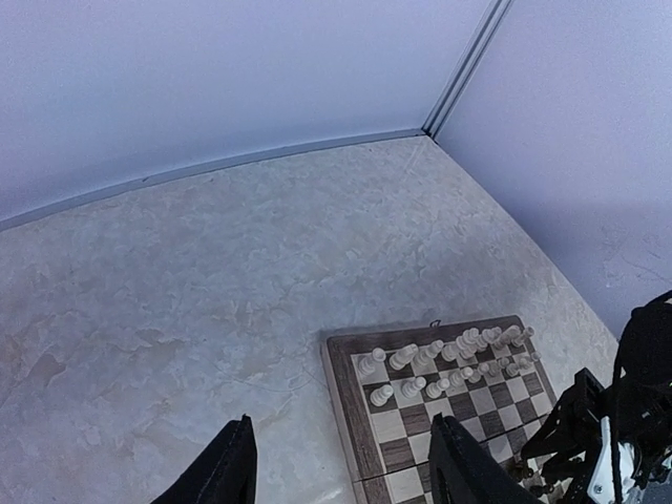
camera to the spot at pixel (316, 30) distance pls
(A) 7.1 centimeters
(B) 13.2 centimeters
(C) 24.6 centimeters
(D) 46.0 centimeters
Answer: D
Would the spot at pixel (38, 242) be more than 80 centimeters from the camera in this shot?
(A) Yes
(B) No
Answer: B
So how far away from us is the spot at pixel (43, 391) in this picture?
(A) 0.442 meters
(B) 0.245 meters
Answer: B
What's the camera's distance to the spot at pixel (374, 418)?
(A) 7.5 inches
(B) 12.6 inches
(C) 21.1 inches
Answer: B
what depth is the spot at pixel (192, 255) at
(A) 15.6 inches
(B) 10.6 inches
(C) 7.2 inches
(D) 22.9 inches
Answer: A
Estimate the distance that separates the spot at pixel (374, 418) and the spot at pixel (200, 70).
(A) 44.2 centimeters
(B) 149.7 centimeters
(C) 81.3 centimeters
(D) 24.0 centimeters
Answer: A
